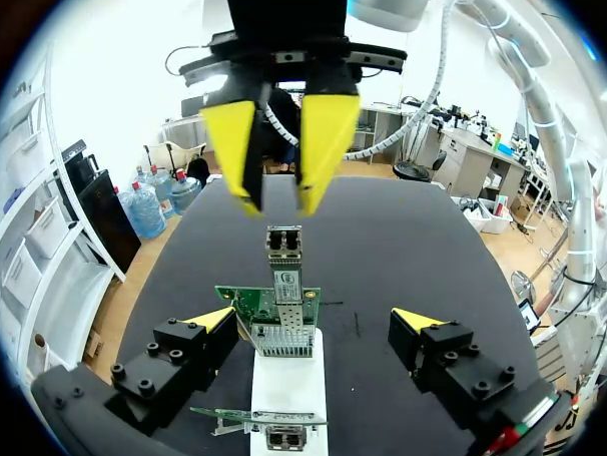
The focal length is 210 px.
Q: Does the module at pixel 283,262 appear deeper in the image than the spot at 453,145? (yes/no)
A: no
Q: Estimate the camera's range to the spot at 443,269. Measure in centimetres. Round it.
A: 31
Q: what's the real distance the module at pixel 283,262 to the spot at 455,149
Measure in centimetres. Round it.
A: 198
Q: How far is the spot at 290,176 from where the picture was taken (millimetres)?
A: 548
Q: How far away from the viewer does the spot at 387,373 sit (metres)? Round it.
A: 0.19
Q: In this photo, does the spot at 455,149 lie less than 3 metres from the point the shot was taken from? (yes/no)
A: yes
